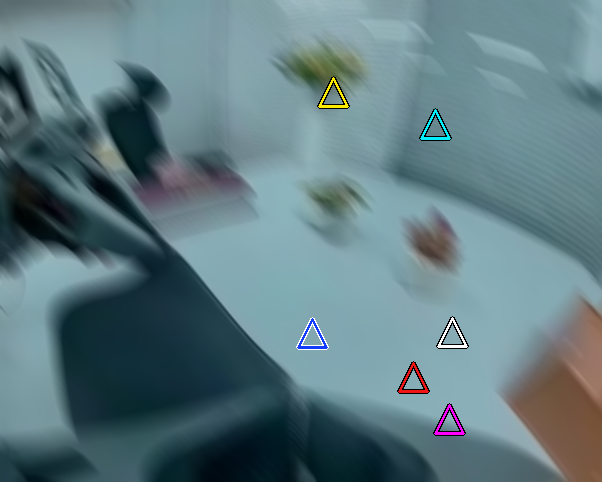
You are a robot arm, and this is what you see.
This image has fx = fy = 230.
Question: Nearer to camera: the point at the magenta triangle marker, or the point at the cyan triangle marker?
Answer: the point at the magenta triangle marker

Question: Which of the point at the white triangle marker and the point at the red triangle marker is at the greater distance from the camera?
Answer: the point at the white triangle marker

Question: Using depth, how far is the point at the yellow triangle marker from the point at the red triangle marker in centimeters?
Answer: approx. 67.5 cm

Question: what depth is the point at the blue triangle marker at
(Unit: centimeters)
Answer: approx. 19.1 cm

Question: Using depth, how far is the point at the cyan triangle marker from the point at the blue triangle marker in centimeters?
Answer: approx. 86.8 cm

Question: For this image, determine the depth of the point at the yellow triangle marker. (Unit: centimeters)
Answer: approx. 58.5 cm

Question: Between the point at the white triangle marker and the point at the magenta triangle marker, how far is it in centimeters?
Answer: approx. 9.8 cm

